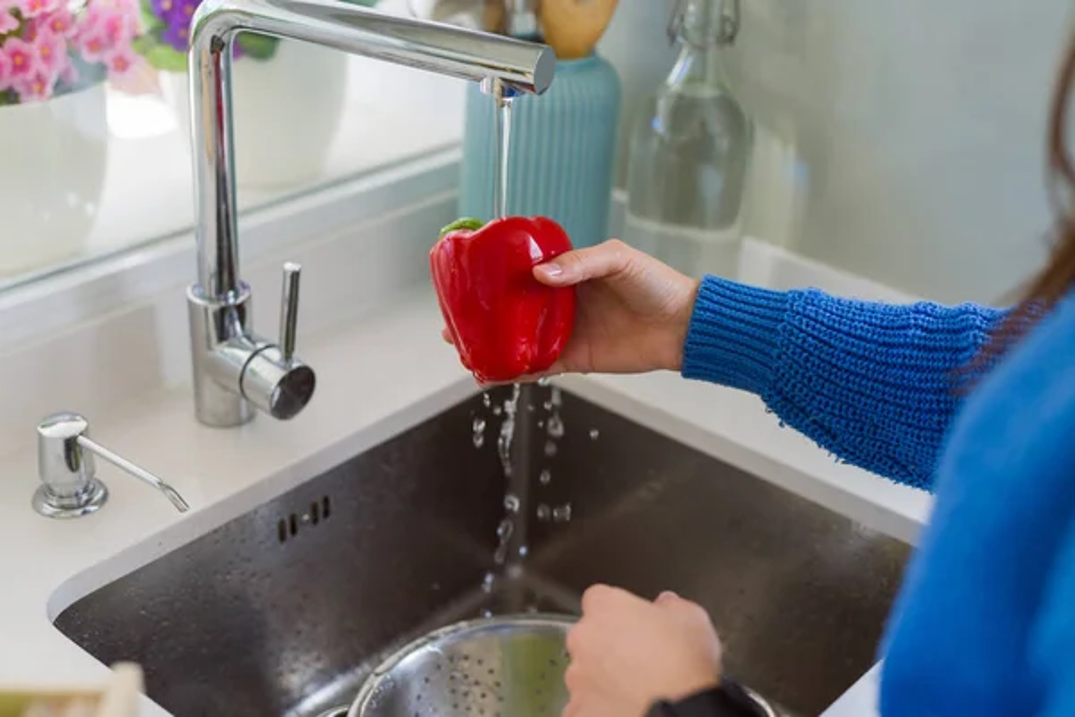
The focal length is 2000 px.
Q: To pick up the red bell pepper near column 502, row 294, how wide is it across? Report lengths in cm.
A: 8.1
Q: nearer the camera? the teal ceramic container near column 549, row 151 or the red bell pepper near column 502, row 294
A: red bell pepper
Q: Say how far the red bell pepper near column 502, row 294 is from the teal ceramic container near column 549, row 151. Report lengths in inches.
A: 11.9
